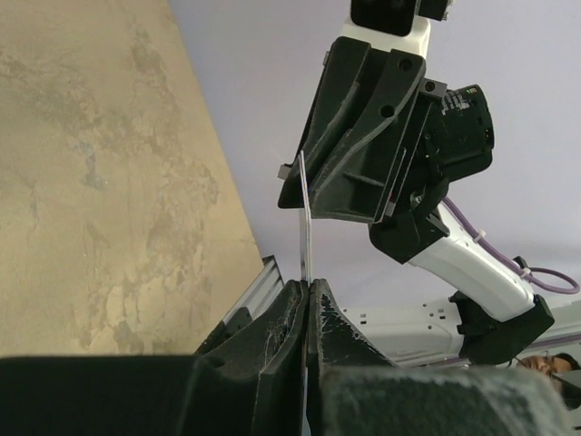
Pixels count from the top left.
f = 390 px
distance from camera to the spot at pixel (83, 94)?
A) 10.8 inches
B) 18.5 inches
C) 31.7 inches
B
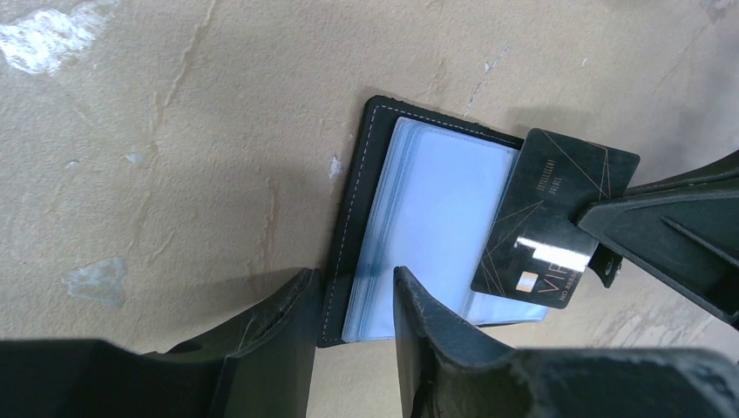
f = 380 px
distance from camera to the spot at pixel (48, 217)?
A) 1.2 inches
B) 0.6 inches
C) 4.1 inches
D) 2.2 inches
C
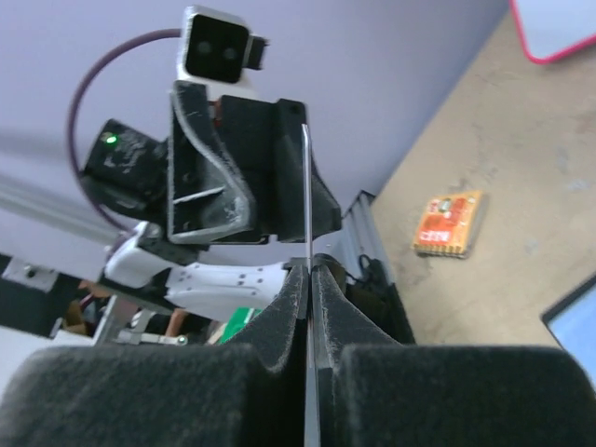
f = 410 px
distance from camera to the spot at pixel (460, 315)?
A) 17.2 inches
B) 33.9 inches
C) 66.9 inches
A
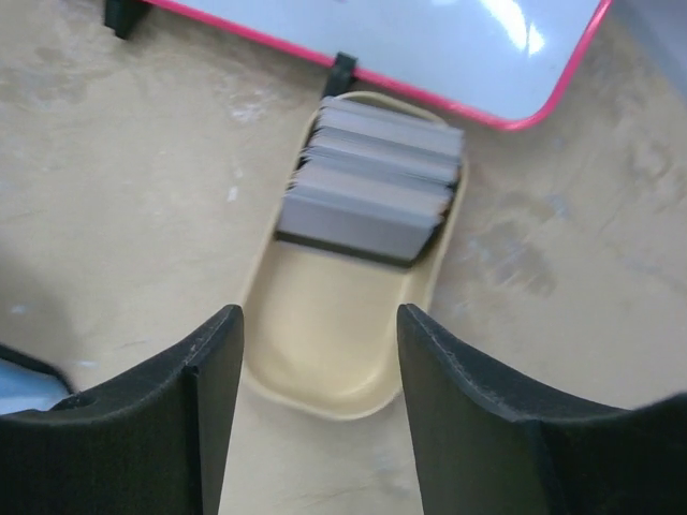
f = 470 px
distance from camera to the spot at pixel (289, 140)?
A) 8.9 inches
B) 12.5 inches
B
